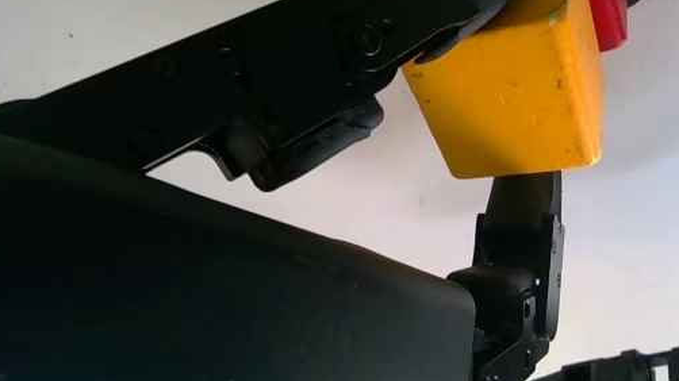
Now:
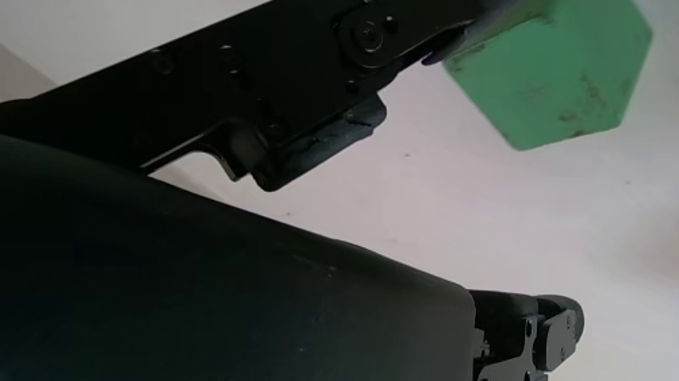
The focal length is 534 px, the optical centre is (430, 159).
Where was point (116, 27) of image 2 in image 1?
out of view
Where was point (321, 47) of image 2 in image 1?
on the gripper
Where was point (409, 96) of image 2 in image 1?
out of view
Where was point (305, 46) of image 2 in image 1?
on the gripper
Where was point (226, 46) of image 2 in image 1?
on the gripper
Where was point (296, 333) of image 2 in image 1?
on the gripper
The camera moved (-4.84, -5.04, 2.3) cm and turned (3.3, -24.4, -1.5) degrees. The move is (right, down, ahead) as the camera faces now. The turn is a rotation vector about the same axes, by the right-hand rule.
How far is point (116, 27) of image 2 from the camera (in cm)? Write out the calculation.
In image 1: out of view, so can't triangulate
Estimated depth ≈ 39.2 cm
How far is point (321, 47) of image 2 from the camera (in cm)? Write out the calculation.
In image 1: it moves with the camera, so can't triangulate
Estimated depth ≈ 8.7 cm
